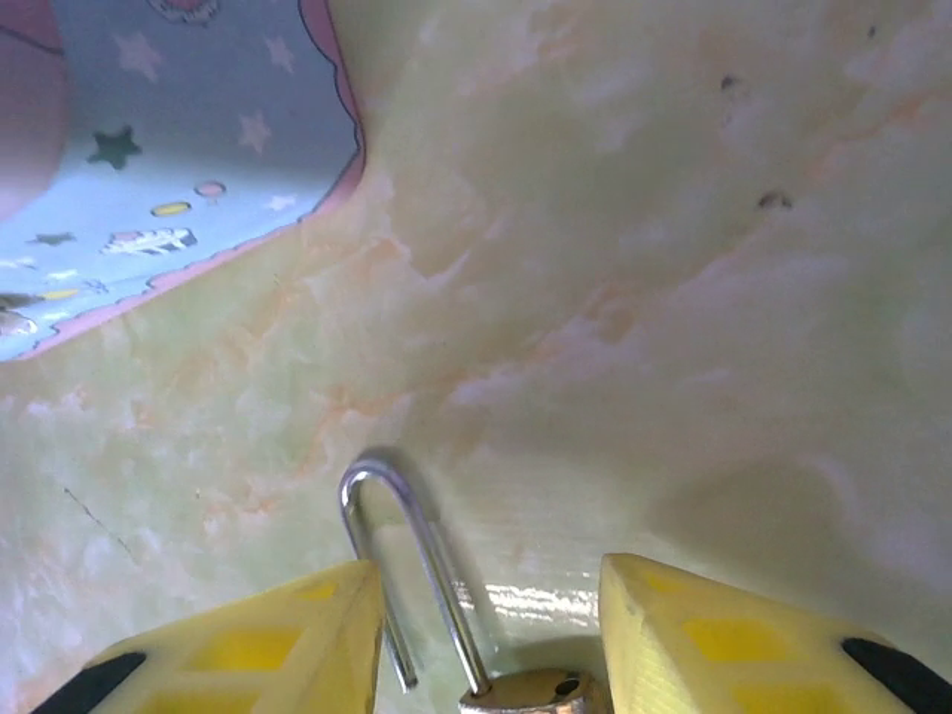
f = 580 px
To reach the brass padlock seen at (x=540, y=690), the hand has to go right.
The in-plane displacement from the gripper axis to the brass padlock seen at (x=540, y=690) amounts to 1.0 cm to the right and 3.6 cm down.
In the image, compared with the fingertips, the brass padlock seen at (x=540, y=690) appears lower.
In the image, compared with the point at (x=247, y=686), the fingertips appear higher.
